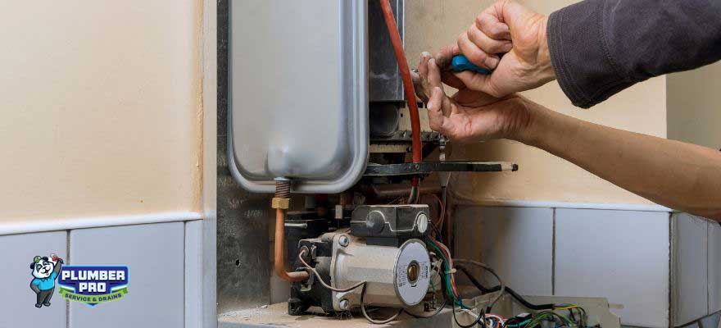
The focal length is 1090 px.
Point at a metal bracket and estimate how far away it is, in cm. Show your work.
Position in the image: (438, 168)
Opposite edges: (366, 170), (517, 165)
Size in pixels = sqrt((517 - 366)^2 + (170 - 165)^2) = 151 px
Actual size: about 20.6 cm
Depth = focal length * actual size / size in pixels = 1090 * 20.6 / 151 = 148.7 cm
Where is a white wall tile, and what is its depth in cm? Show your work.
Position in the image: (509, 244)
Opposite edges: (455, 213), (551, 270)
Size in pixels = sqrt((551 - 455)^2 + (270 - 213)^2) = 112 px
Actual size: about 18.4 cm
Depth = focal length * actual size / size in pixels = 1090 * 18.4 / 112 = 179.1 cm
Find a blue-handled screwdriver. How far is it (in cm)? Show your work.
Position in the image: (468, 65)
Opposite edges: (451, 62), (492, 70)
Size in pixels = sqrt((492 - 451)^2 + (70 - 62)^2) = 42 px
Actual size: about 5.3 cm
Depth = focal length * actual size / size in pixels = 1090 * 5.3 / 42 = 137.5 cm
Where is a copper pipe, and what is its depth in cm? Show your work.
Position in the image: (281, 233)
Opposite edges: (278, 179), (287, 280)
Size in pixels = sqrt((287 - 278)^2 + (280 - 179)^2) = 101 px
Actual size: about 13.5 cm
Depth = focal length * actual size / size in pixels = 1090 * 13.5 / 101 = 145.7 cm
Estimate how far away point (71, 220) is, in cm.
132.7
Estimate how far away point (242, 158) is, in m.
1.483
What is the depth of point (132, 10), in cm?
141.2
